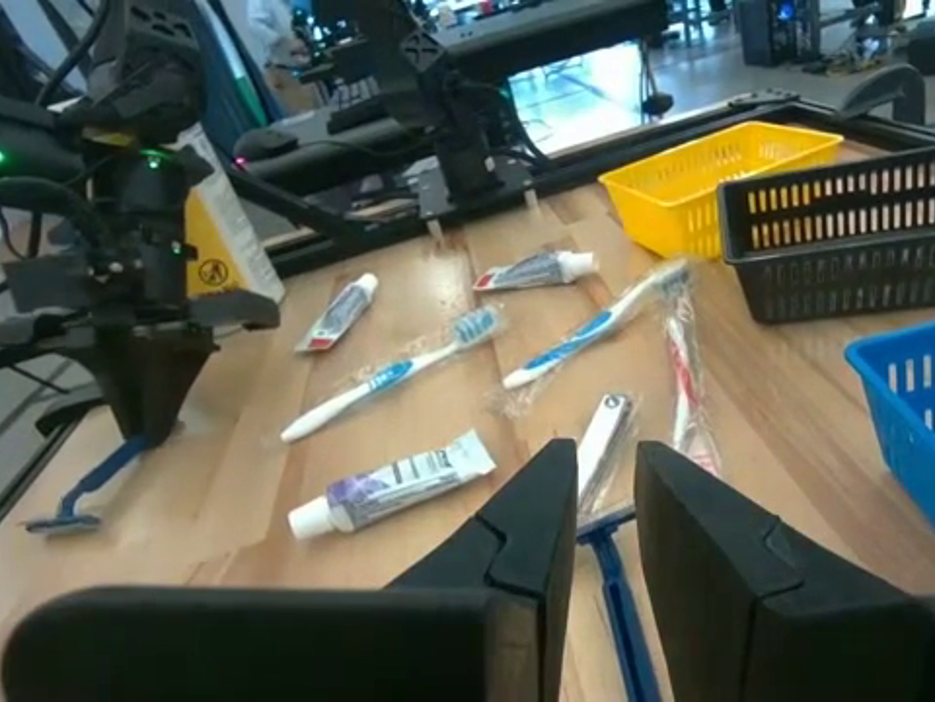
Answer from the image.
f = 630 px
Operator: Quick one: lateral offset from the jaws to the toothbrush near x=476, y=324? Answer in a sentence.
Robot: The left/right gap between the gripper fingers and the toothbrush near x=476, y=324 measures 6.5 cm to the left.
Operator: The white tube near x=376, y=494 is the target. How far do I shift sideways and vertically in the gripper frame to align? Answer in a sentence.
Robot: To line the gripper up with the white tube near x=376, y=494 in its own frame, it should move 9.7 cm to the left and 11.4 cm down.
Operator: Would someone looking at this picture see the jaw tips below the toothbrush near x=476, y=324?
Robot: Yes.
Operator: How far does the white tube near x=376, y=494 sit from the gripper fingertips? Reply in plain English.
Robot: Straight-line range from the fingertips to the white tube near x=376, y=494: 22.3 cm.
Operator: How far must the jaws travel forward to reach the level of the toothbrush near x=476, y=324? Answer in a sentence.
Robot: The along-axis distance from the fingertips to the toothbrush near x=476, y=324 works out to 31.4 cm.
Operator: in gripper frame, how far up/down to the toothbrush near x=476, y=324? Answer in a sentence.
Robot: In gripper coordinates, the vertical correction needed to align with the toothbrush near x=476, y=324 is 7.6 cm down.
